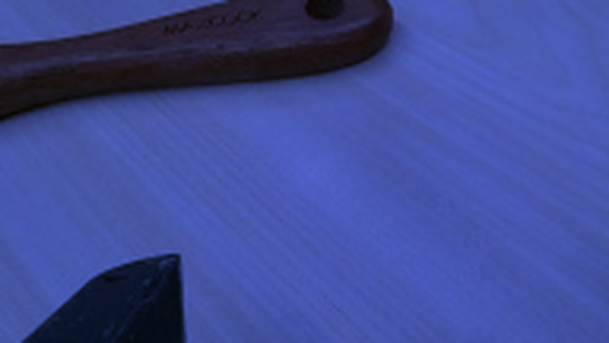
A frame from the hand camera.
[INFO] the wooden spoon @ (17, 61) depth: 18.3 centimeters
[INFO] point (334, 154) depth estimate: 17.0 centimeters
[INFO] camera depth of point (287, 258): 15.3 centimeters
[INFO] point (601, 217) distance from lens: 14.9 centimeters
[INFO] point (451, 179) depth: 16.1 centimeters
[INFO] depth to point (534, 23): 19.0 centimeters
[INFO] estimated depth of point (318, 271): 15.0 centimeters
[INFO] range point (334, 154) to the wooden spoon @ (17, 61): 8.3 centimeters
